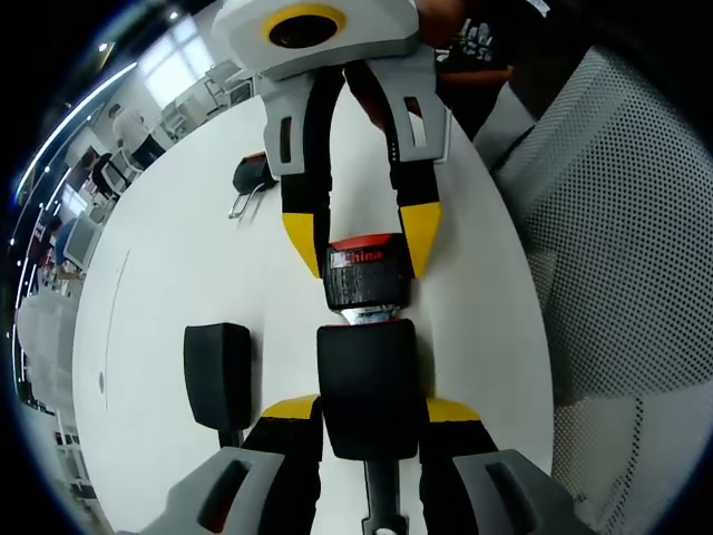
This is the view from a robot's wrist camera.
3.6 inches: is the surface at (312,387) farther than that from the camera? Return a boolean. True
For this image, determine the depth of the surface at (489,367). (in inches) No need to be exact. 5 inches
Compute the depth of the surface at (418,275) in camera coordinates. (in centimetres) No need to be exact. 14 centimetres
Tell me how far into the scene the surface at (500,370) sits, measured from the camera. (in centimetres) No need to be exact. 12 centimetres
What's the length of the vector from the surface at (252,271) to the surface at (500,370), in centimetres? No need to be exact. 19 centimetres
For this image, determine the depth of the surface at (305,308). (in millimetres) 154 millimetres
